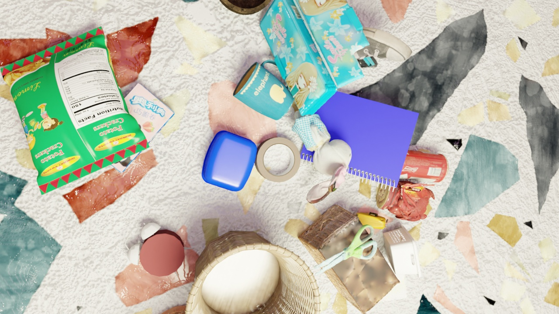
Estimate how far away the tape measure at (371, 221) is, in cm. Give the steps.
Endpoints: (357, 215), (385, 224)
Actual size ≈ 6.6 cm
Apparent size = sqrt((385 - 357)^2 + (224 - 215)^2) = 29 px
Focal length ≈ 400 px
Distance = focal length * actual size / apparent size = 400 * 6.6 / 29 = 91.0 cm
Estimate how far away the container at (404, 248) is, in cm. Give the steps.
Endpoints: (396, 228), (408, 274)
Actual size ≈ 10.3 cm
Apparent size = sqrt((408 - 396)^2 + (274 - 228)^2) = 48 px
Distance = focal length * actual size / apparent size = 400 * 10.3 / 48 = 85.8 cm
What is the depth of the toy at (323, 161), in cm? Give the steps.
Endpoints: (296, 111), (315, 203)
Actual size ≈ 19.1 cm
Apparent size = sqrt((315 - 296)^2 + (203 - 111)^2) = 94 px
Distance = focal length * actual size / apparent size = 400 * 19.1 / 94 = 81.3 cm
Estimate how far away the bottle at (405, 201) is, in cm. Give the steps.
Endpoints: (375, 198), (434, 198)
Actual size ≈ 12.9 cm
Apparent size = 434 - 375 = 59 px
Distance = focal length * actual size / apparent size = 400 * 12.9 / 59 = 87.5 cm
